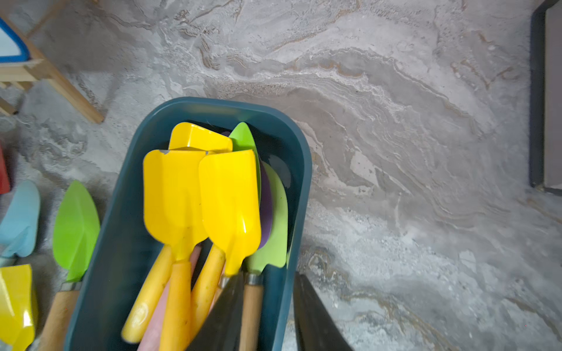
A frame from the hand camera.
To bring the tool in line with the yellow handle at [203, 290], nudge it left.
To center on the shovel at [77, 221], the arm must translate left.
The gripper-frame vertical offset from the gripper line to the cork-brown handle at [53, 334] comes out to 144 mm down.
From the hand's current position, the cork-brown handle at [53, 334] is to the left.
The image puts the cork-brown handle at [53, 334] at a depth of 204 mm.
